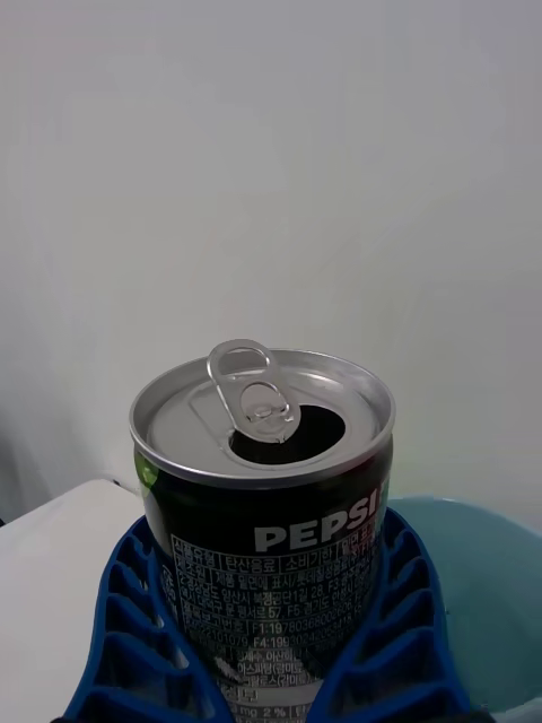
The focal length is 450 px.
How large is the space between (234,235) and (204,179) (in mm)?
64

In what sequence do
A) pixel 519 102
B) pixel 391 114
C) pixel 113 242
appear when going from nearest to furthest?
pixel 519 102 → pixel 391 114 → pixel 113 242

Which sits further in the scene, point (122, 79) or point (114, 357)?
point (114, 357)

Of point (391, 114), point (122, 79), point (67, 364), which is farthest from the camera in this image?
point (67, 364)

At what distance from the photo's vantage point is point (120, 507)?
2.723 feet

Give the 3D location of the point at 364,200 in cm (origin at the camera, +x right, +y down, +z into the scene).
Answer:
(7.4, -12.5, 33.6)

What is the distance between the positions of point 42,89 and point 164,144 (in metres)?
0.255

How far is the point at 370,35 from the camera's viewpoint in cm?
30.5

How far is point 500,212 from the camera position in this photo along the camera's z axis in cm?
28.3

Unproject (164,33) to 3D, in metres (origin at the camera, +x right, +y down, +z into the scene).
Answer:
(-0.098, -0.318, 0.421)

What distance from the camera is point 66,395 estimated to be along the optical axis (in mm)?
850

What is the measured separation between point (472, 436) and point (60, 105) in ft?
2.007

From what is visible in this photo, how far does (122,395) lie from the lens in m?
0.714

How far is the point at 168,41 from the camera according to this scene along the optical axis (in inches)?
16.51

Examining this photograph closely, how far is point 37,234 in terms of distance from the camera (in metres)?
0.713

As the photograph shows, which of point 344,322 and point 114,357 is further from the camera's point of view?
point 114,357

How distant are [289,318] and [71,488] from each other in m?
0.828

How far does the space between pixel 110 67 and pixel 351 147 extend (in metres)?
0.322

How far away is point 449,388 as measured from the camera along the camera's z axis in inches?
13.52

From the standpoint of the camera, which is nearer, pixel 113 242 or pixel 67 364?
pixel 113 242

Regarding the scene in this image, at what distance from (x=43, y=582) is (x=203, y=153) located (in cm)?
65.1

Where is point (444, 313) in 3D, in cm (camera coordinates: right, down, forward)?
(13.1, -3.8, 32.5)

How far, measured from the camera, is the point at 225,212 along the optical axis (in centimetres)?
43.4
